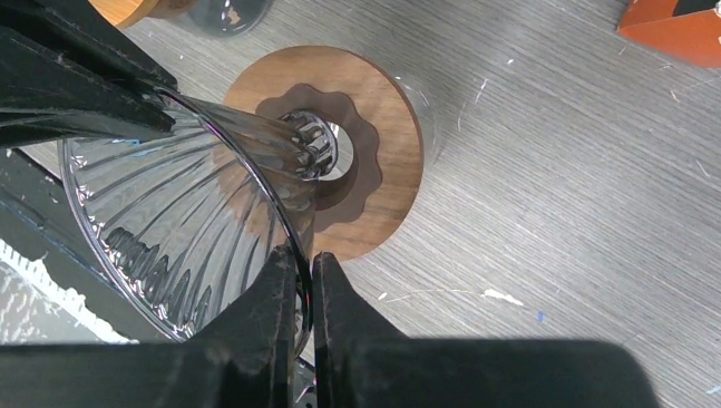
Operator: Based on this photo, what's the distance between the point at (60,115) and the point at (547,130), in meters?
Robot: ~0.289 meters
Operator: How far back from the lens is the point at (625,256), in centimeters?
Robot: Around 33.5 centimeters.
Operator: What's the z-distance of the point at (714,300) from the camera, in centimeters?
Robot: The point at (714,300) sits about 32.8 centimeters away.
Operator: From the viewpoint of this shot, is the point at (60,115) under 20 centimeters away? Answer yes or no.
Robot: yes
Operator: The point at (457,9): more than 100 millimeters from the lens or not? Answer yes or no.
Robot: yes
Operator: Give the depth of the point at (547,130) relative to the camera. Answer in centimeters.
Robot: 32.6 centimeters, roughly.
